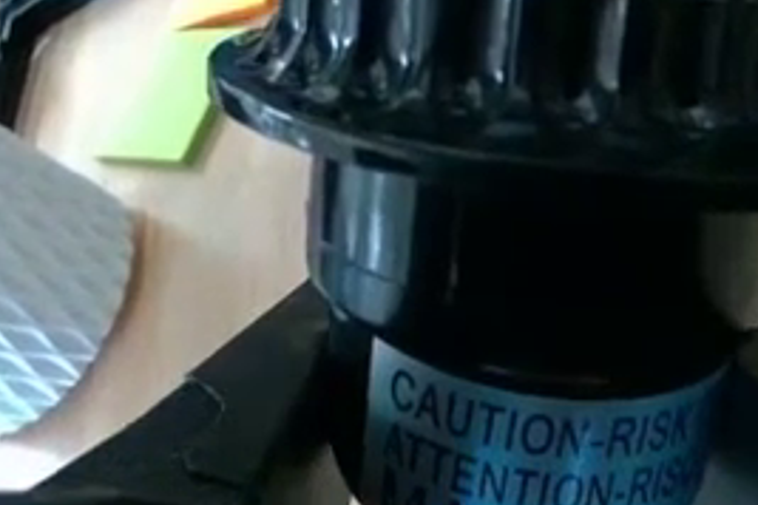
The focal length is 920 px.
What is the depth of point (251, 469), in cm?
6.1
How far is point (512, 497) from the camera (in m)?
0.073
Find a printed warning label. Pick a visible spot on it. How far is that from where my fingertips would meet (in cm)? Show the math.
Where the fingertips would meet: at (511, 308), depth: about 11.0 cm
Printed warning label: at (503, 463), depth: about 7.2 cm
Ahead = object depth - fingertip depth = 7.2 - 11.0 = -3.8 cm
Right of the fingertips: about -0.4 cm
Down from the fingertips: about 0.6 cm
Total distance = sqrt(ahead^2 + right^2 + down^2) = sqrt((-3.8)^2 + (-0.4)^2 + 0.6^2) = 3.9 cm
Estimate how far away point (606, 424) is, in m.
0.071
